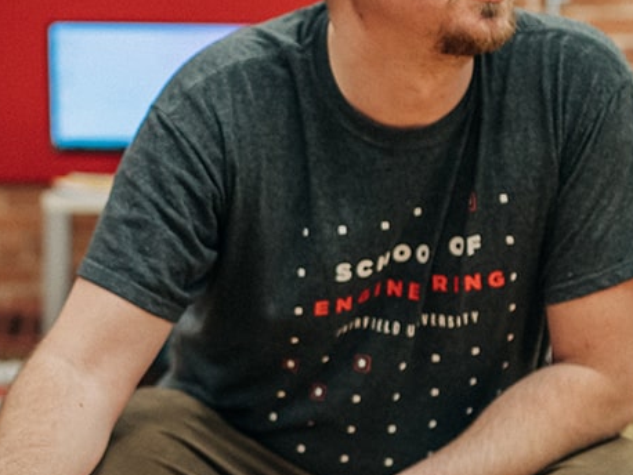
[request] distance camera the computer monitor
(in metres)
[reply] 4.82 meters.
